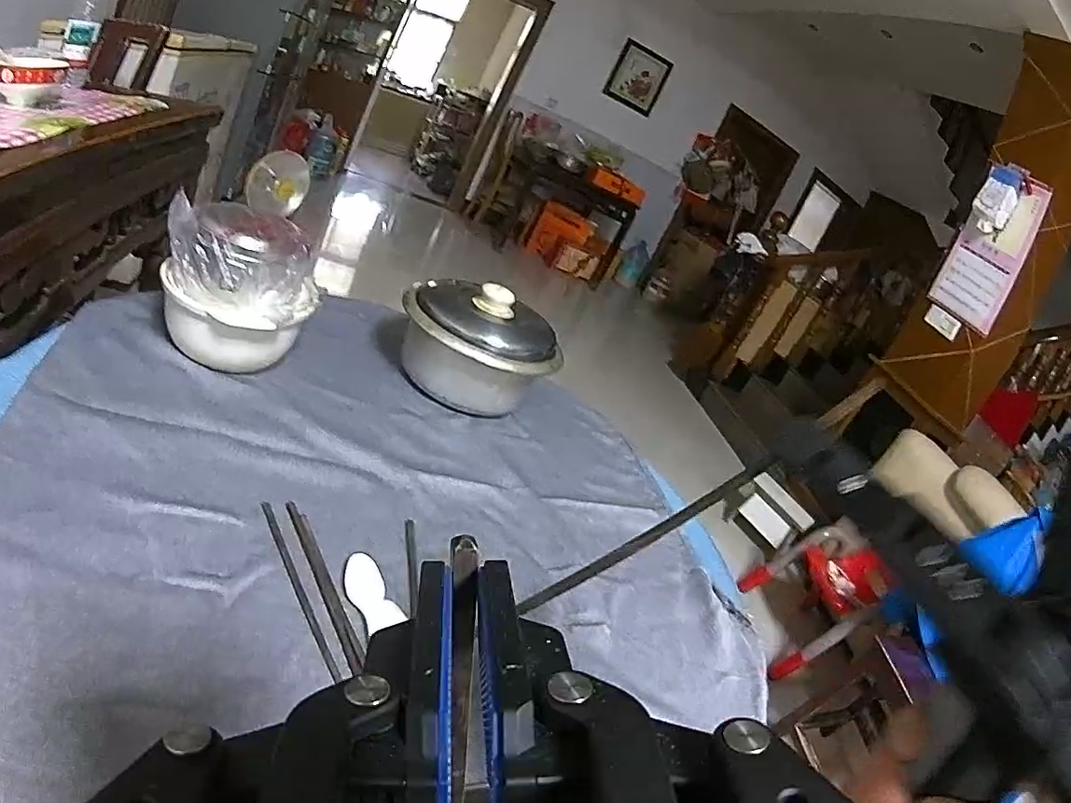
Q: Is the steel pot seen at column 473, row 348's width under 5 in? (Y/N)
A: N
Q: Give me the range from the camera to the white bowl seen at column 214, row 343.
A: 0.550 m
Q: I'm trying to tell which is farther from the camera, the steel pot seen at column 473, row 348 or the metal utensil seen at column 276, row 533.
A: The steel pot
